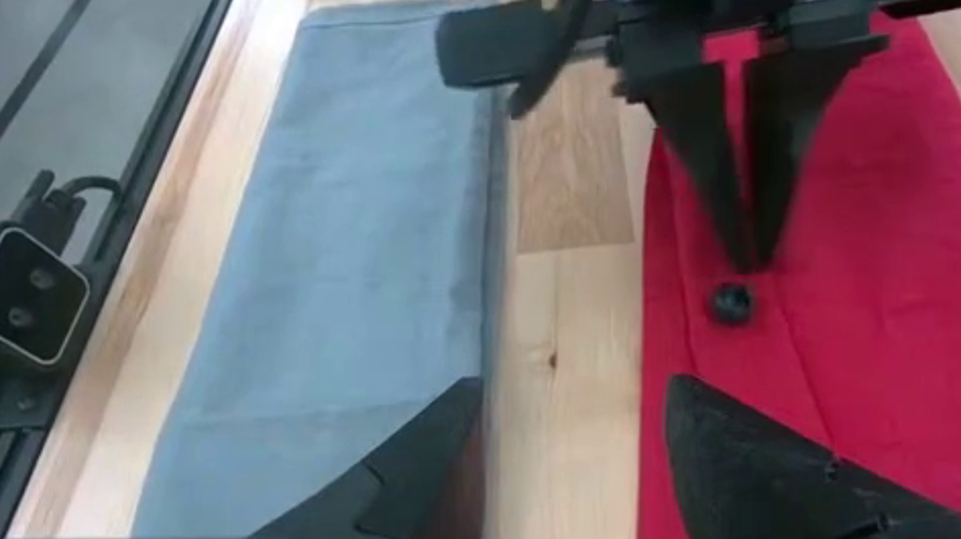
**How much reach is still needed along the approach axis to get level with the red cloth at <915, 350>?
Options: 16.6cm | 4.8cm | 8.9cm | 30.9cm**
8.9cm

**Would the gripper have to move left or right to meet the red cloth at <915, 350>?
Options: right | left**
right

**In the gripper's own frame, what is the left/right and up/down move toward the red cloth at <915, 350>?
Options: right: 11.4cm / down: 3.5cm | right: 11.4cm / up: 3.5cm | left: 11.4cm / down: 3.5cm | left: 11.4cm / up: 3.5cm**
right: 11.4cm / down: 3.5cm

